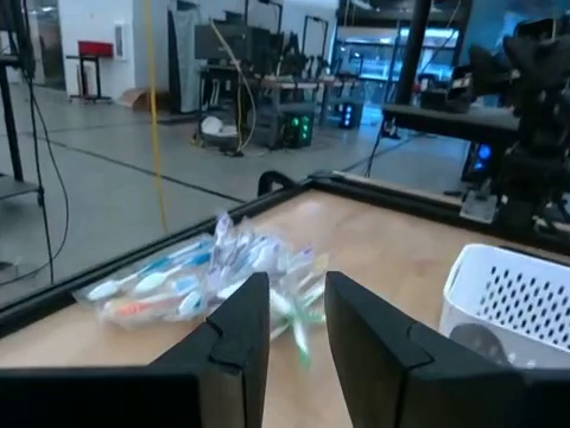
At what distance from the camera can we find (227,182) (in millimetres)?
3451

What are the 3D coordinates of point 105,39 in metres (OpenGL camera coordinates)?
(-2.864, 2.763, -5.913)

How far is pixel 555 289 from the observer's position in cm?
36.6

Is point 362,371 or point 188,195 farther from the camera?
point 188,195

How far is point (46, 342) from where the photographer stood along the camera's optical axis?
0.306 meters

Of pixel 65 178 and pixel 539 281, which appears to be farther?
pixel 65 178

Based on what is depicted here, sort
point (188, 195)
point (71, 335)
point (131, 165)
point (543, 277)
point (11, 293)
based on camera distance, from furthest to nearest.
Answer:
point (131, 165) → point (188, 195) → point (11, 293) → point (543, 277) → point (71, 335)

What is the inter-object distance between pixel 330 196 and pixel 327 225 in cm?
15.3

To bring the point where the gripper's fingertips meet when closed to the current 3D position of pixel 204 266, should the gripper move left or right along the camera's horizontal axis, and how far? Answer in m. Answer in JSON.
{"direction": "left", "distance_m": 0.086}

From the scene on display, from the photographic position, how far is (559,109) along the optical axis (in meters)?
0.504

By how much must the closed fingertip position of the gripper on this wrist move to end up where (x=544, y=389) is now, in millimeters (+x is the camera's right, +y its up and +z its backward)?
(21, 4, 73)

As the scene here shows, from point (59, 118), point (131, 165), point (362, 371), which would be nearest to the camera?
point (362, 371)

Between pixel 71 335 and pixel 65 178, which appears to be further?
pixel 65 178

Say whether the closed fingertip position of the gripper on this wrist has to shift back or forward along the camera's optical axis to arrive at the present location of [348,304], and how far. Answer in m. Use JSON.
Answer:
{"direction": "back", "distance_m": 0.024}

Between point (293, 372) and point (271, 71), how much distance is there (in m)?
4.863

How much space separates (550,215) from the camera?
0.679 meters

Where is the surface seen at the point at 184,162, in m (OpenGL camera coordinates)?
(-1.049, 0.535, -3.943)

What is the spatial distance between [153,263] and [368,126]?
5892mm

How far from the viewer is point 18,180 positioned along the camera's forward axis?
8.540ft

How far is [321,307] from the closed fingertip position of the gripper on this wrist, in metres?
0.306

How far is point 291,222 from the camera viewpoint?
61.3 centimetres

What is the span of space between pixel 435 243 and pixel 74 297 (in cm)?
49.6

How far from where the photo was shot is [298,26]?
5348mm

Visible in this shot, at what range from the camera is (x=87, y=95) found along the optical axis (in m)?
6.188

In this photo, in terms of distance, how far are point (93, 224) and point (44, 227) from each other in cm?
27.8

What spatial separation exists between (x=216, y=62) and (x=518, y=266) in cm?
473.3

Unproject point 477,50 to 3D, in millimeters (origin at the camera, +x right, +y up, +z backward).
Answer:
(239, 203, -494)
